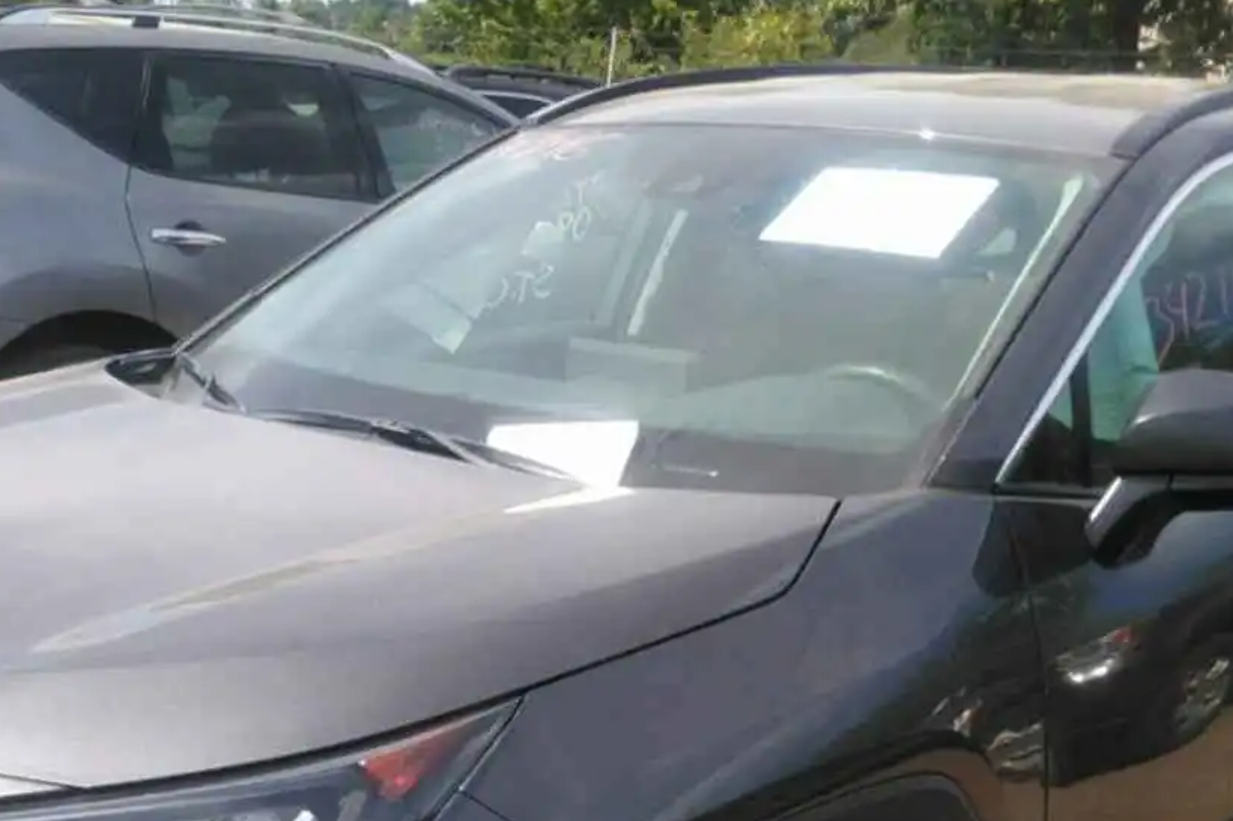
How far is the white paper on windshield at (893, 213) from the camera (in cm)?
324.8
